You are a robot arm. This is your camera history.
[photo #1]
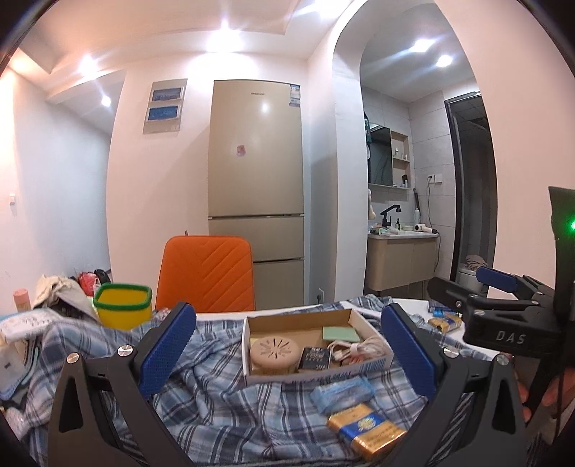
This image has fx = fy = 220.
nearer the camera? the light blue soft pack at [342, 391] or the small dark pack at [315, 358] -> the light blue soft pack
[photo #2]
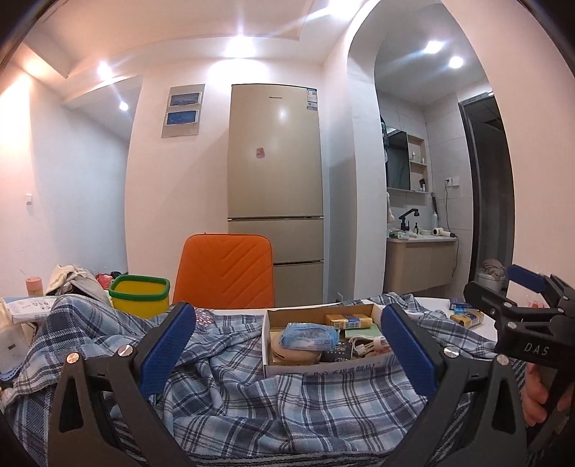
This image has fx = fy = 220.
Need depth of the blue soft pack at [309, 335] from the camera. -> 0.3 m
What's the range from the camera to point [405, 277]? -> 1.4 m
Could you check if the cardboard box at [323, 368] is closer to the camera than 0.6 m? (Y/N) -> Y
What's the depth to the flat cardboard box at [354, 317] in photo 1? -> 0.5 m
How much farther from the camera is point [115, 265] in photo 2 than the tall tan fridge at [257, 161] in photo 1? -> 1.5 m
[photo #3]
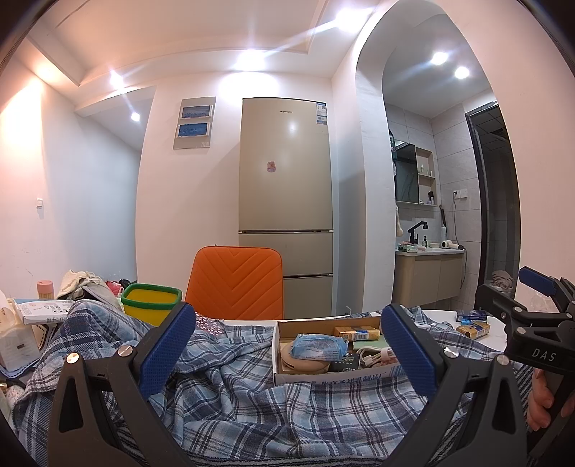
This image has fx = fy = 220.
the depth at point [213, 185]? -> 1.6 m
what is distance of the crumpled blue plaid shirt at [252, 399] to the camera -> 0.2 m
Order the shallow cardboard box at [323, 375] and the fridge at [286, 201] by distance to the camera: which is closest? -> the shallow cardboard box
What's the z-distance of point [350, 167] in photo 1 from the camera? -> 1.4 m
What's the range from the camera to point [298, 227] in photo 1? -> 1.2 m
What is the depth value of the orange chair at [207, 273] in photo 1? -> 0.7 m
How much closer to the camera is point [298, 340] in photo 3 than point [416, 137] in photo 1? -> 1.6 m
